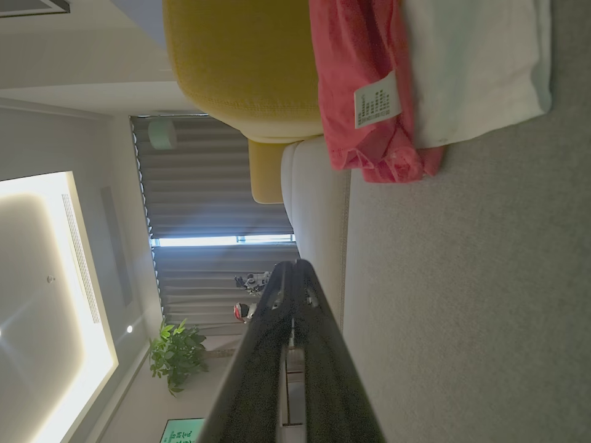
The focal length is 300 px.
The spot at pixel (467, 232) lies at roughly 0.17 m from the camera.
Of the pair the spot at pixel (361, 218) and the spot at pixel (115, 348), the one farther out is the spot at pixel (115, 348).
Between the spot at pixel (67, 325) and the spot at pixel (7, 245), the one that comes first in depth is the spot at pixel (7, 245).
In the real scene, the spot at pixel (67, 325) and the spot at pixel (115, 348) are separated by 0.74 m, point to point.
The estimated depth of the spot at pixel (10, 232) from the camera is 2.28 m.
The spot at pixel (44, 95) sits 2.02 m from the camera.
